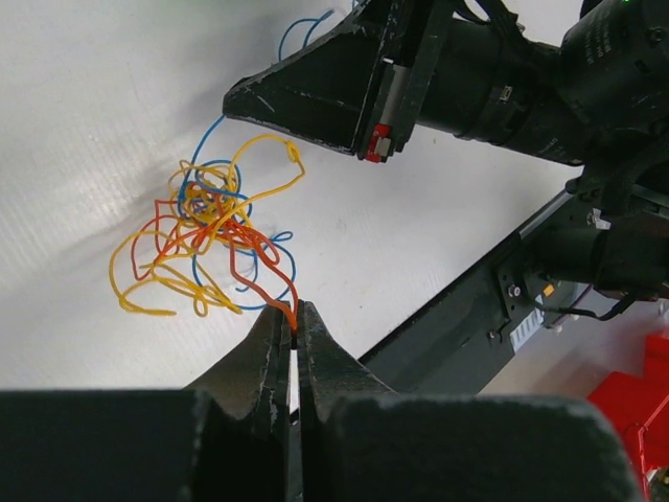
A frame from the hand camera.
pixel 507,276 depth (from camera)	50 cm.
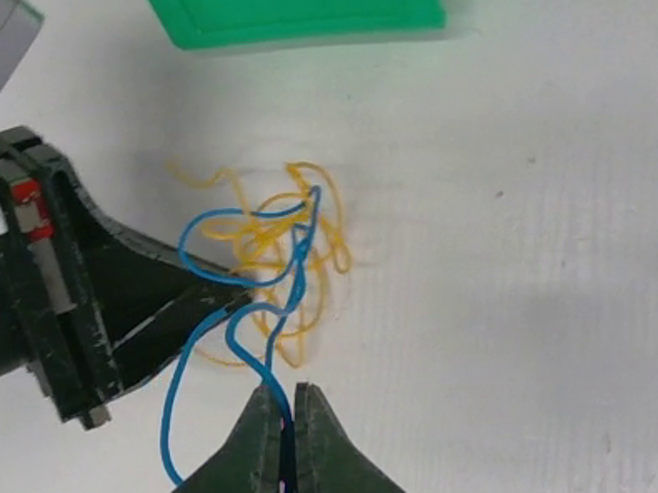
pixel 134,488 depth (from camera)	37 cm.
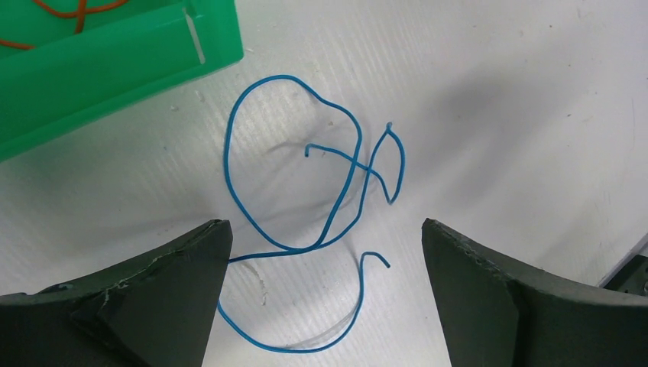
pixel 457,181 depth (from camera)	22 cm.
